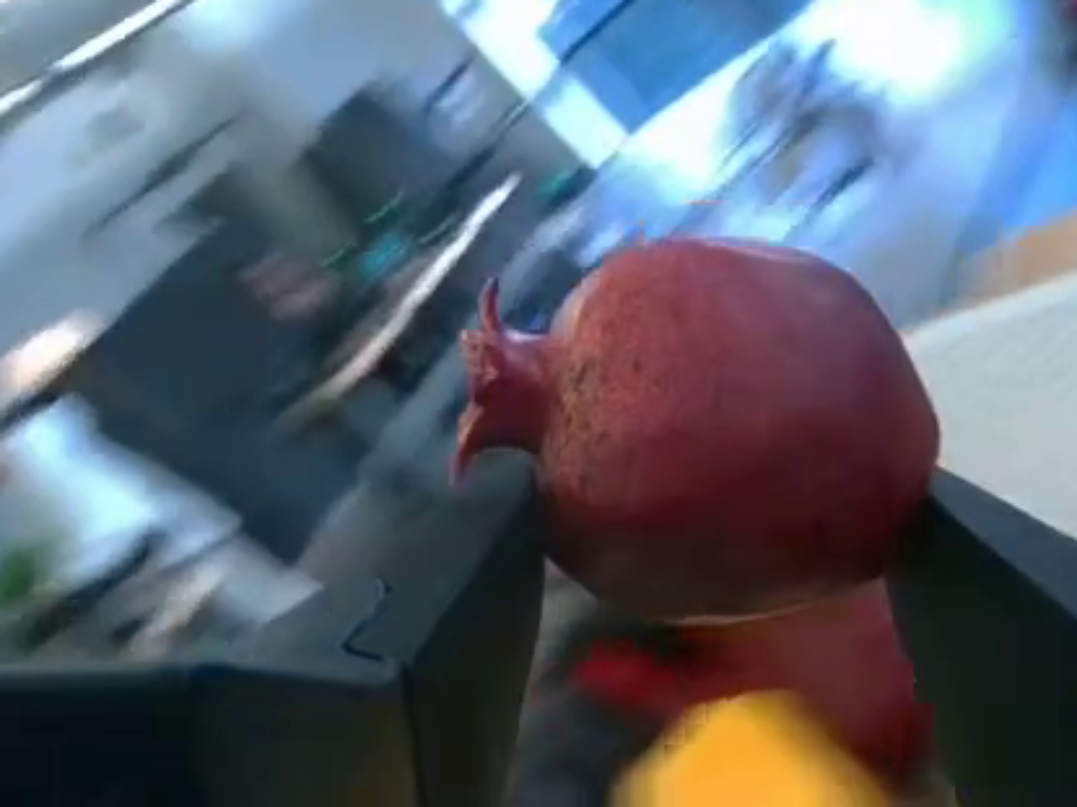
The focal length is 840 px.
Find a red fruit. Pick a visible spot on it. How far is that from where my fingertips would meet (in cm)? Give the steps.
Where the fingertips would meet: pixel (727, 495), depth: about 11.0 cm
Red fruit: pixel (714, 406), depth: about 8.6 cm
Forward = object depth - fingertip depth = 8.6 - 11.0 = -2.4 cm
Right of the fingertips: about -0.3 cm
Down from the fingertips: about -1.3 cm
Total distance = sqrt(forward^2 + right^2 + down^2) = sqrt((-2.4)^2 + (-0.3)^2 + (-1.3)^2) = 2.7 cm
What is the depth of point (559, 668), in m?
0.327
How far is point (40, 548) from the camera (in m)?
2.995
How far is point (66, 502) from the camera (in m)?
3.050
